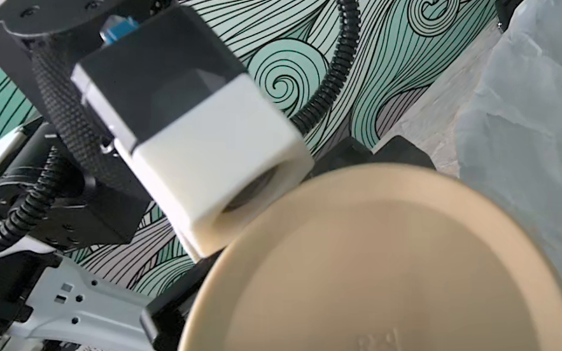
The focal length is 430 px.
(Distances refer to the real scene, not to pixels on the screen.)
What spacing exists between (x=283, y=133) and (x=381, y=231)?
30 mm

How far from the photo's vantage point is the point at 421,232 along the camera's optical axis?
0.09 m

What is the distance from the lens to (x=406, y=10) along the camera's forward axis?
72.7 cm

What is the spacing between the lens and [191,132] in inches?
3.87

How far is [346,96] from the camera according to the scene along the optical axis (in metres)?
0.78

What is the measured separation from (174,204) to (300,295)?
33 mm

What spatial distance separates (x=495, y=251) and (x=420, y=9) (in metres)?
0.75

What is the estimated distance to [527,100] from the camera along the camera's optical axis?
22.6 centimetres

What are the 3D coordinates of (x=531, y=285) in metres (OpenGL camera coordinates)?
(0.049, -0.020, -0.077)

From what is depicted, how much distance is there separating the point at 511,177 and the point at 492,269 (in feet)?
0.51

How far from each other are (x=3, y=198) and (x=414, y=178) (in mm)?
251

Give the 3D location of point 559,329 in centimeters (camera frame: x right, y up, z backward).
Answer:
(5.2, -2.7, -7.3)

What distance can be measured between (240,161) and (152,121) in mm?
21

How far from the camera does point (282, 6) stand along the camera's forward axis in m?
0.69

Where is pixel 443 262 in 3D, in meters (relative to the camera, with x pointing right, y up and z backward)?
(0.033, -0.017, -0.083)

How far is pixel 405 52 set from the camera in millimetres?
765

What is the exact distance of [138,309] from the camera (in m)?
0.49

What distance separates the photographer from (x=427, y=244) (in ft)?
0.28
